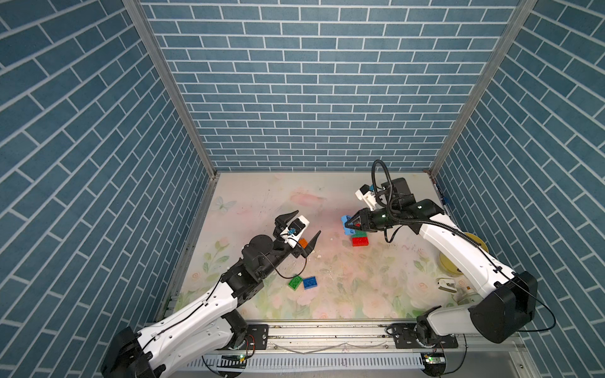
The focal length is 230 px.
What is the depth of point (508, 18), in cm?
75.4
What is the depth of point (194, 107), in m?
0.98
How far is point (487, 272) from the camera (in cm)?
43.9
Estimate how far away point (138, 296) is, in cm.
74.6
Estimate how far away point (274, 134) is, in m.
1.10
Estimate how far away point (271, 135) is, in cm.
109.2
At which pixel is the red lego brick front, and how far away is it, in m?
(356, 241), 0.939 m
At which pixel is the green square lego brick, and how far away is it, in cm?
(295, 281), 85.7 cm
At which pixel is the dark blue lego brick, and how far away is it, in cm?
(308, 283), 85.9 cm
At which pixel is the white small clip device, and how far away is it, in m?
(446, 284), 0.848 m
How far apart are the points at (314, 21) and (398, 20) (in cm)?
27.2
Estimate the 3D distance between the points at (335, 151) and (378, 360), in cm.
85.6
